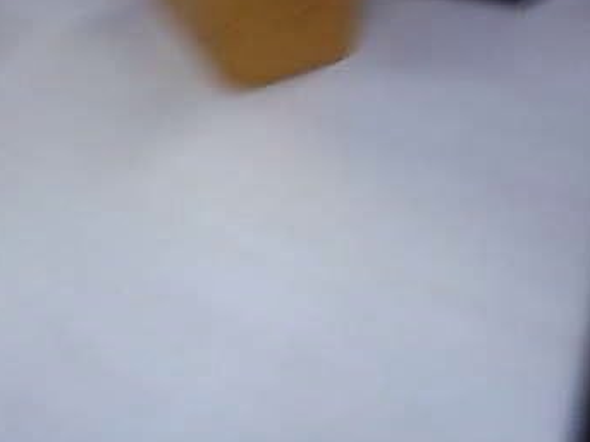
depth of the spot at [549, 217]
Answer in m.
0.253 metres
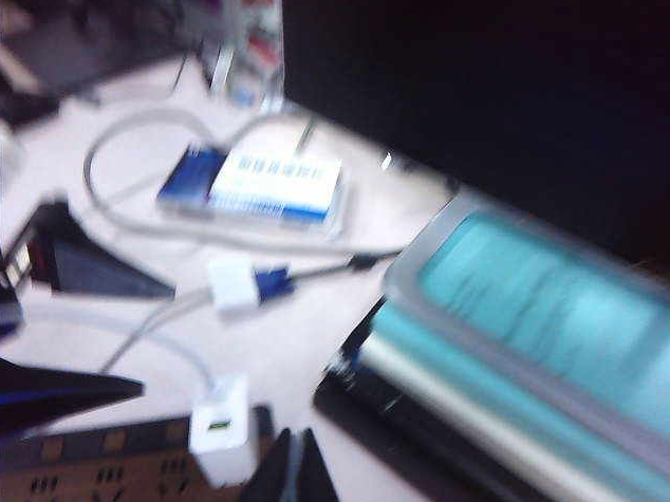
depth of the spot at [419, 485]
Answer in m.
0.354 metres
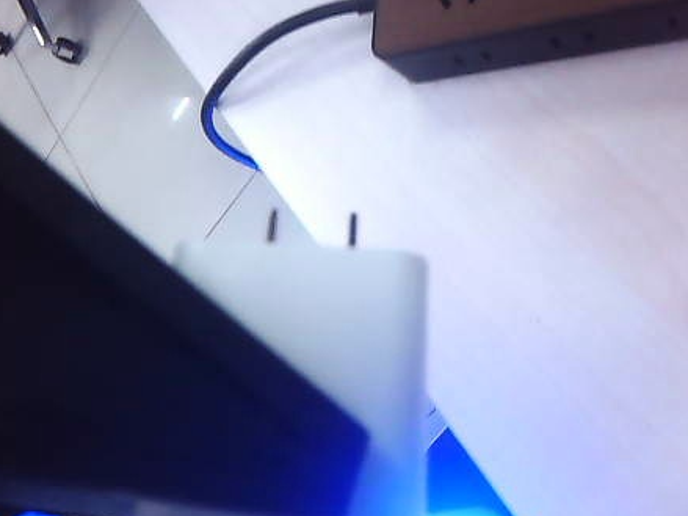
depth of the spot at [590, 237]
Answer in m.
0.285 metres
